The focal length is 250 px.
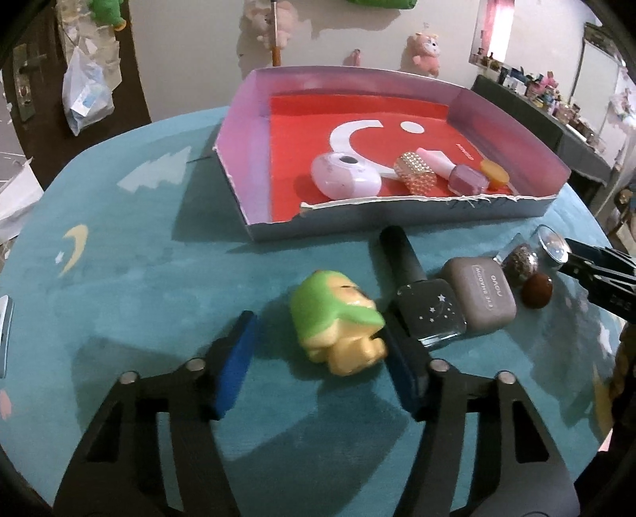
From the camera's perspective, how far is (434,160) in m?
0.20

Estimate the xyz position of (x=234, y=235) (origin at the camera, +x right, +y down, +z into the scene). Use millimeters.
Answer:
(-55, -12, 158)

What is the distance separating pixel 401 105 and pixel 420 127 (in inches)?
1.70

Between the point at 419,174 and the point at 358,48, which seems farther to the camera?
the point at 358,48

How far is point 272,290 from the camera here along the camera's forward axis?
0.443 feet

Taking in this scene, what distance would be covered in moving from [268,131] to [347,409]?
0.878ft

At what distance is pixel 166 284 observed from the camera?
0.13 m

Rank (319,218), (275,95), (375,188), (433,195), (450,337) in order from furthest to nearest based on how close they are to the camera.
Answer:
(275,95), (433,195), (375,188), (319,218), (450,337)

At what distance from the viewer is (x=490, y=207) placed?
149 millimetres

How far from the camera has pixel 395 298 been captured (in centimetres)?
11.6

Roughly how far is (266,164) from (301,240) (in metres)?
0.09

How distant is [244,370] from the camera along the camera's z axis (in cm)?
9.0

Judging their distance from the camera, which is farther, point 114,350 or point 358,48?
point 358,48

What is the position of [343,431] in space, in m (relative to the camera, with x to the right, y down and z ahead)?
(0.013, 0.081, 0.091)

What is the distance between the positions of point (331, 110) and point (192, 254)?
9.64 inches

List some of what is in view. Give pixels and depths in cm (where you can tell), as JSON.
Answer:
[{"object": "cardboard box", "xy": [254, 131]}, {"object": "green-and-yellow figurine", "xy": [338, 322], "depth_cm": 9.2}, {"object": "teal rug", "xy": [119, 247], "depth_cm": 15.0}, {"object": "taupe eyeshadow case", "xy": [479, 298], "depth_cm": 11.3}]

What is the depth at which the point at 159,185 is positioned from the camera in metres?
0.19

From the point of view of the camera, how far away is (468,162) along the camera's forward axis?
0.23 m
